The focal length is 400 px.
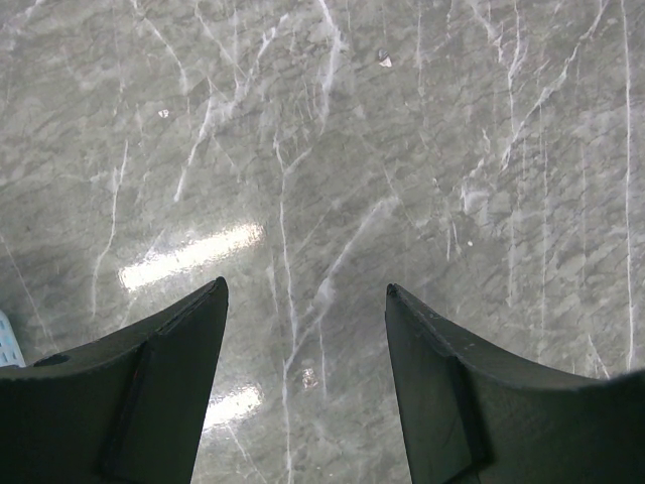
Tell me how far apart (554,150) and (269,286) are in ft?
0.846

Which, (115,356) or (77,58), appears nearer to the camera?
(115,356)

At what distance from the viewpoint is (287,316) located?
0.297 meters

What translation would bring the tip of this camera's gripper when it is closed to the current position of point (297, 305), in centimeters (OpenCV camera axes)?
(-1.2, 2.8, 14.9)

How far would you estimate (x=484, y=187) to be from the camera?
31.6 centimetres

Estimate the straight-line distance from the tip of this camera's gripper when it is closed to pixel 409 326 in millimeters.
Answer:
49

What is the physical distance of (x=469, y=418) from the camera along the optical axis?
0.067 metres

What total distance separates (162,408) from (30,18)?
334mm

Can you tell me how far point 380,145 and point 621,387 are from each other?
0.287m

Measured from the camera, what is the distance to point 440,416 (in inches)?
3.24

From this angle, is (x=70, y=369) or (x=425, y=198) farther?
(x=425, y=198)

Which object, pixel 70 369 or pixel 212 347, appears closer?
pixel 70 369

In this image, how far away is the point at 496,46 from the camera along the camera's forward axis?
32.2 centimetres

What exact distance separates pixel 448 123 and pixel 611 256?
0.176 meters

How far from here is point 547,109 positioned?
1.063 feet

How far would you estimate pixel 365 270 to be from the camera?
304 mm

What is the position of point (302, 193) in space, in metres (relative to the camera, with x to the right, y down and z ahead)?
(-0.014, -0.039, 0.302)

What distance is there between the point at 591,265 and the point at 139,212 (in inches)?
14.21

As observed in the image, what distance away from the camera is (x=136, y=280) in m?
0.288

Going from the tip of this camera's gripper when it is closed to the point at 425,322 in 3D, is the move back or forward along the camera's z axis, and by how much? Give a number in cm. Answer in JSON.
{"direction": "back", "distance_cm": 4.6}

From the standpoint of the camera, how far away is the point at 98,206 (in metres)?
0.287

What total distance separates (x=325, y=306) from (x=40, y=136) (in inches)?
9.58

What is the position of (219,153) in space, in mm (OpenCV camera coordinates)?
(-77, -68, 297)

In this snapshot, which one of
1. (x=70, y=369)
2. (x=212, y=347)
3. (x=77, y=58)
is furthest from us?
(x=77, y=58)

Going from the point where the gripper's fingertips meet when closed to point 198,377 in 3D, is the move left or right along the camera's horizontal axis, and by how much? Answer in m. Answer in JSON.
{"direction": "left", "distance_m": 0.031}

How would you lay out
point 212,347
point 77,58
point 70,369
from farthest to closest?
point 77,58
point 212,347
point 70,369

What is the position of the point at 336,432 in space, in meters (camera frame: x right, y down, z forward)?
(0.011, 0.142, 0.298)
